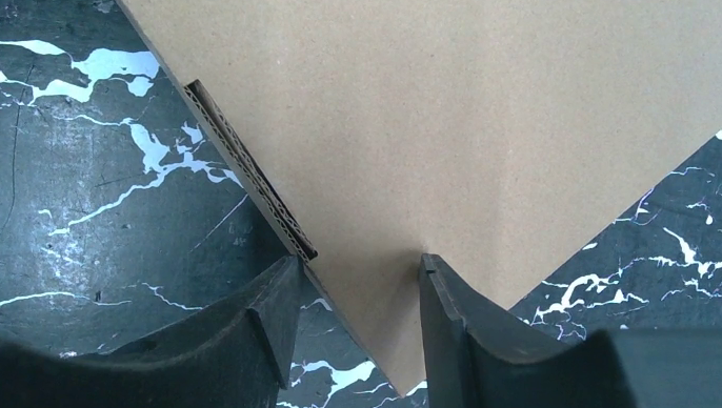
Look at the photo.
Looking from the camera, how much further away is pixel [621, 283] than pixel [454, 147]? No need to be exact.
Around 11 cm
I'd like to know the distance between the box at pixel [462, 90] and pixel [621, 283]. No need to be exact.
Around 18 cm
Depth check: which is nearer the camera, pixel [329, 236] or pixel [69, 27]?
Pixel [329, 236]
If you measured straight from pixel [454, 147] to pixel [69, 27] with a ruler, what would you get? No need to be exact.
Around 14 cm
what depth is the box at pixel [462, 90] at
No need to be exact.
Around 15 cm
